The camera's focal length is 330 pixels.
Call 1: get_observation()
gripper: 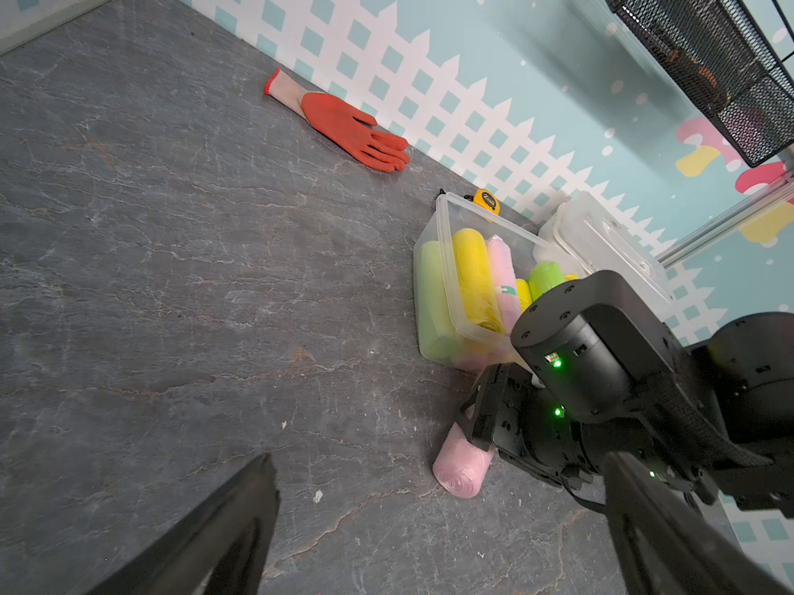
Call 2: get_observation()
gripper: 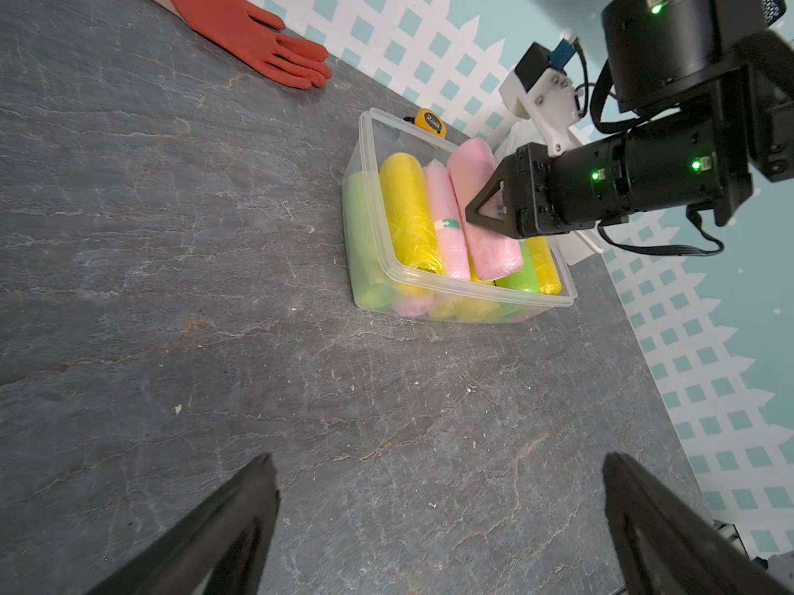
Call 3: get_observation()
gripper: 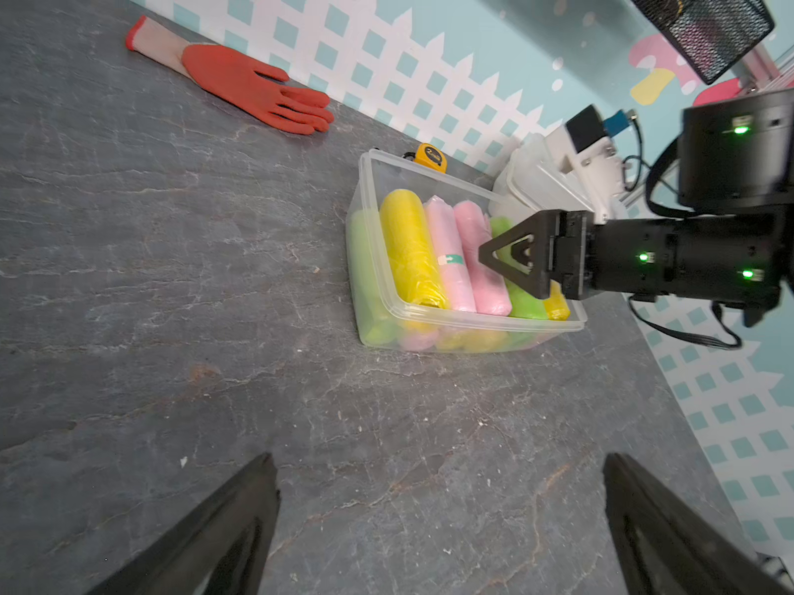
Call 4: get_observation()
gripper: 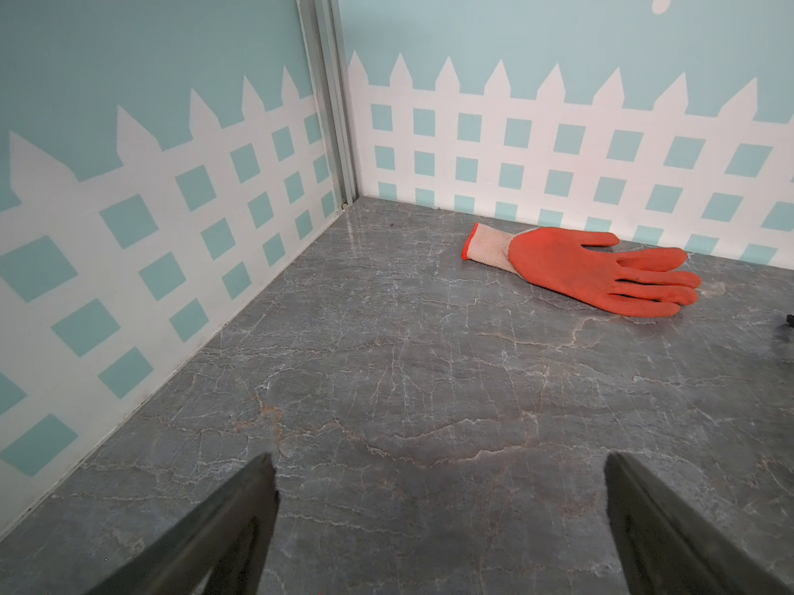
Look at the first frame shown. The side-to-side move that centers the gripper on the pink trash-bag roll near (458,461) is 0.02 m to the right.
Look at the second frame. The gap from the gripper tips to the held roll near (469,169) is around 0.31 m.
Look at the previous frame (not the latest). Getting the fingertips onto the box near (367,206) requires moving 0.06 m to the left, 0.01 m up and 0.25 m forward.
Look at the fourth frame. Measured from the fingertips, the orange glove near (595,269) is 0.29 m away.
